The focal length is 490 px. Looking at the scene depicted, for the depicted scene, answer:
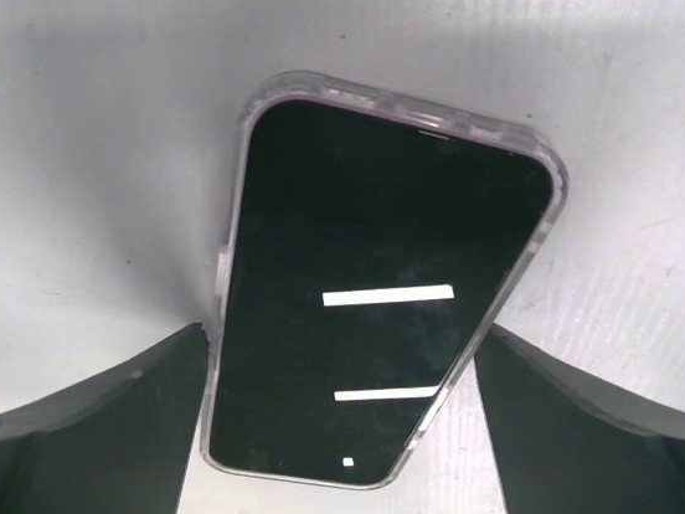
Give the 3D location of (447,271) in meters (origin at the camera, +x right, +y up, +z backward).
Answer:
(0.026, -0.004, -0.121)

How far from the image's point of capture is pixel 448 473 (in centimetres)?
19.9

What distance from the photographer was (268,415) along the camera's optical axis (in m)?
0.159

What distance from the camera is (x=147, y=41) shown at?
0.099 m

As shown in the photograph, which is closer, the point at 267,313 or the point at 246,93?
the point at 246,93

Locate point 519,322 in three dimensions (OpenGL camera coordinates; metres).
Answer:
(0.053, -0.020, -0.145)

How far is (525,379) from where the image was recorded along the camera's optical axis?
0.341 feet

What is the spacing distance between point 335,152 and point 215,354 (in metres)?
0.074

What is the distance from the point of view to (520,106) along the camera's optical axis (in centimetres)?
10.6

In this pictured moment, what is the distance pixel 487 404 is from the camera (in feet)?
0.435

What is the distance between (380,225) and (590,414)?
58mm

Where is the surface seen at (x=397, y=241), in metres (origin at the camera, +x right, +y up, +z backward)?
(0.013, 0.004, -0.116)

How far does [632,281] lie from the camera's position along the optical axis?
0.135 m

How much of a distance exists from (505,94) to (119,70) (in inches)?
3.23

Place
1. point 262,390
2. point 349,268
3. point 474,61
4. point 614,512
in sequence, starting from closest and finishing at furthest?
point 614,512
point 474,61
point 349,268
point 262,390

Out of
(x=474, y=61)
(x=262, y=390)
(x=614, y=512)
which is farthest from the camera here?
(x=262, y=390)

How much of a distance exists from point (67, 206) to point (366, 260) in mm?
78

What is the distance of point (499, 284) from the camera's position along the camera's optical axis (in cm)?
12.3

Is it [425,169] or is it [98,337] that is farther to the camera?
[98,337]

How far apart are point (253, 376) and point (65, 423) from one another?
7.6cm

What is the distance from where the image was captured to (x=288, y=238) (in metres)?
0.117

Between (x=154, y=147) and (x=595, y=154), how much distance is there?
10.2cm

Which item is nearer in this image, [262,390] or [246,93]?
[246,93]
